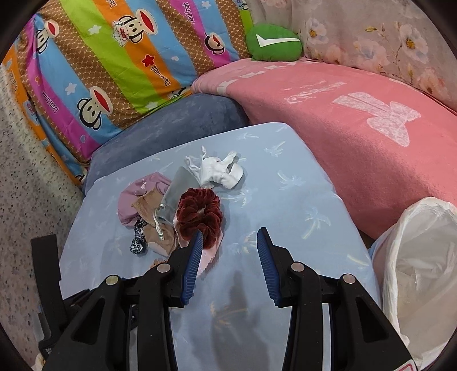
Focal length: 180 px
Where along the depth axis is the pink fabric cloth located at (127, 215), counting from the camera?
about 0.281 metres

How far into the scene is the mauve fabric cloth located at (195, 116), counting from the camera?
about 0.627 metres

